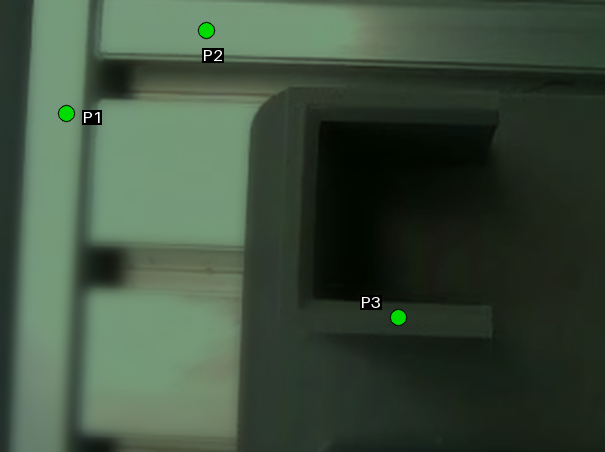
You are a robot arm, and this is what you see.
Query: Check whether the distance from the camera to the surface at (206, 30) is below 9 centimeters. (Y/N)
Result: N.
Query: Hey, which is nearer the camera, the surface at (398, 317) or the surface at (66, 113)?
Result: Closer: the surface at (398, 317)
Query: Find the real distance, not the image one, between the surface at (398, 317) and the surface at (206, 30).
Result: Around 8.7 centimeters, point to point.
